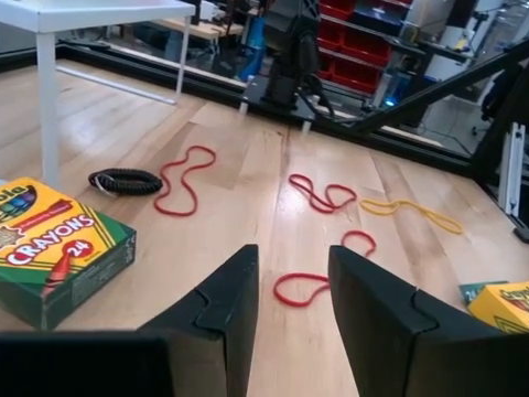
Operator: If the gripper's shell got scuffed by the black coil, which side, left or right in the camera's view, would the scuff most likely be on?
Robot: Left.
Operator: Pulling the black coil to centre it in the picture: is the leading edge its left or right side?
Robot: Right.
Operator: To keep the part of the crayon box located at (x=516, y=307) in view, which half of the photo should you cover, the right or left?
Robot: Left.
